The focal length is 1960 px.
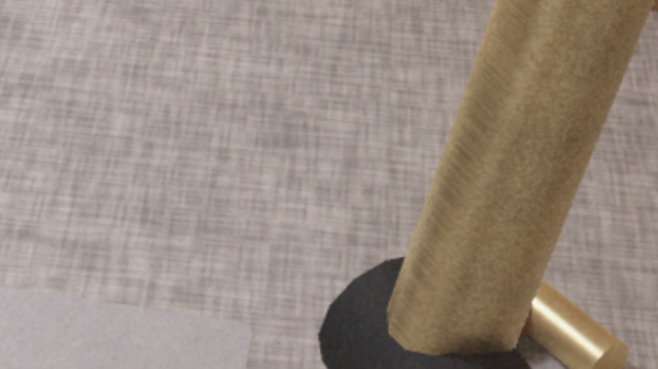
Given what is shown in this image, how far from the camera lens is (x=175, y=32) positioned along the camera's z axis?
3.953 feet

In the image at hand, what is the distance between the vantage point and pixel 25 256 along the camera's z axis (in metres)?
1.017

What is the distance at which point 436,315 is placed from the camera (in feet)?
2.430

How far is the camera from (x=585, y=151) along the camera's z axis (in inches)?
27.87

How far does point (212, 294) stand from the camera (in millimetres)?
1007

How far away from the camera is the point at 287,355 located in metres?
0.975
